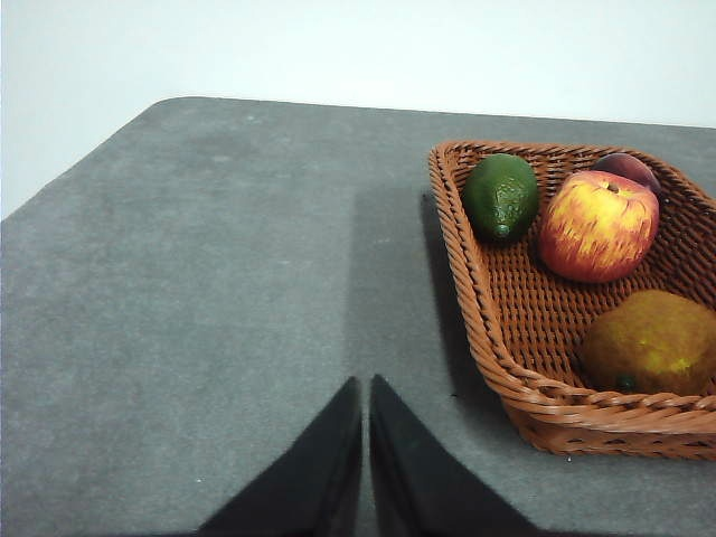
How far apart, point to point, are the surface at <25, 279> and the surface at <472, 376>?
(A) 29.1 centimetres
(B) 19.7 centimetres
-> A
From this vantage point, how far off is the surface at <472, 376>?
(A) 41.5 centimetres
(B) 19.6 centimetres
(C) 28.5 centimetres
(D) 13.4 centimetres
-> C
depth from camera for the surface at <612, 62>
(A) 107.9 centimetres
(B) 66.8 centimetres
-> B
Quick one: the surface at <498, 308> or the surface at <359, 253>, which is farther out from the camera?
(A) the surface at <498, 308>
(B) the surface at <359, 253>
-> B
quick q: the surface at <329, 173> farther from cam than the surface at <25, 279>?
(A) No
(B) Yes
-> B
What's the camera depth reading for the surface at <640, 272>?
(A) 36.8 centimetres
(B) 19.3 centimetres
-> A
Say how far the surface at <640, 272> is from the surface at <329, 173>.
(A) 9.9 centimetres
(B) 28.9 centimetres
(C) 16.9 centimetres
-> B
